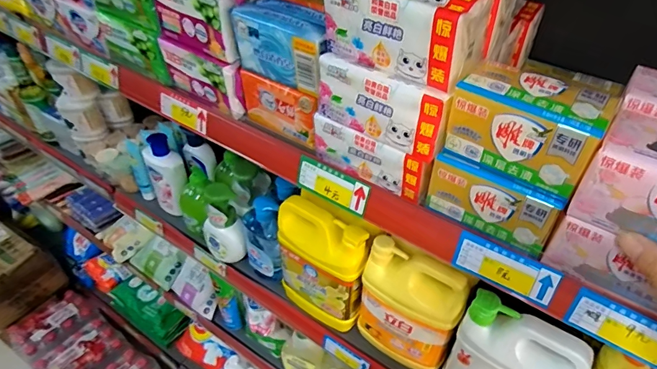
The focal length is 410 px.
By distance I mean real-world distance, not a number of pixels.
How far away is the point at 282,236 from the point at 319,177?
0.212 metres

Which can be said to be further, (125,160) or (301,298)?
(125,160)

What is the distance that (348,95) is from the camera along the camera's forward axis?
1.163 feet

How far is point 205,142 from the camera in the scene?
85.6 centimetres

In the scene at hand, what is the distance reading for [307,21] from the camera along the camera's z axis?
1.281ft

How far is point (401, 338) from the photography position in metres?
0.571

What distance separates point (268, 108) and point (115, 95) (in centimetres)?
63.6

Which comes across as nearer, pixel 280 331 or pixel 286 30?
pixel 286 30

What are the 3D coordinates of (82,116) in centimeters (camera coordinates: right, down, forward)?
(-50.7, -14.0, 90.7)

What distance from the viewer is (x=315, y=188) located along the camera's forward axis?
0.442 m

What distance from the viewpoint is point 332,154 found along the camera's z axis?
0.415 metres

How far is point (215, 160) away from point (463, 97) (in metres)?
0.663

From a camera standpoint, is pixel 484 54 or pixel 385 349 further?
pixel 385 349

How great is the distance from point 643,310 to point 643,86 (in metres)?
0.171

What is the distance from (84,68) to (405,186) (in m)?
0.506

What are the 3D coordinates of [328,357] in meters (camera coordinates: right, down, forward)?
(0.002, 0.375, 0.884)

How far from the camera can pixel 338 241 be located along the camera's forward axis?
568 millimetres

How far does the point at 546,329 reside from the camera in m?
0.441

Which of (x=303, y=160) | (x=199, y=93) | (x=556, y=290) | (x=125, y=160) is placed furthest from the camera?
(x=125, y=160)

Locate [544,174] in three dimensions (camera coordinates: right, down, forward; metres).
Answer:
(0.160, -0.007, 0.290)

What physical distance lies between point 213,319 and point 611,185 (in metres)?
1.028

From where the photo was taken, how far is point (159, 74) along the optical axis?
0.536 metres

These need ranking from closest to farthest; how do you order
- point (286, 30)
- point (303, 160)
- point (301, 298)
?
point (286, 30) < point (303, 160) < point (301, 298)
